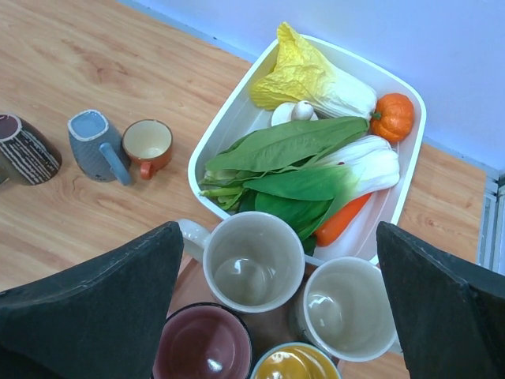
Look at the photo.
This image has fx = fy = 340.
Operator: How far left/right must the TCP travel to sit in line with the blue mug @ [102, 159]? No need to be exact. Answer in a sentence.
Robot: Measured left/right from the fingertips, the blue mug @ [102, 159] sits 0.22 m to the left.
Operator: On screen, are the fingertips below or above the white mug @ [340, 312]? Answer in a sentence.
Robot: The fingertips appear above the white mug @ [340, 312] in the image.
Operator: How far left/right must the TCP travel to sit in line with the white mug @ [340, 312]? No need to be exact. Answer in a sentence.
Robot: Measured left/right from the fingertips, the white mug @ [340, 312] sits 0.08 m to the right.
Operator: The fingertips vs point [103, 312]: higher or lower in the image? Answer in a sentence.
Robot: In the image, the fingertips appear higher than point [103, 312].
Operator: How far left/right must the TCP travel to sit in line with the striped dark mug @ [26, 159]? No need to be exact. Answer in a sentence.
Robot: Measured left/right from the fingertips, the striped dark mug @ [26, 159] sits 0.31 m to the left.
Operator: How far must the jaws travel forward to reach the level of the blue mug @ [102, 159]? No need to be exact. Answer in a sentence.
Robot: The blue mug @ [102, 159] lies ahead of the gripper tips, along the gripper axis, by 0.22 m.
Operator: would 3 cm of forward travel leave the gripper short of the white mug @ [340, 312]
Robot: Yep
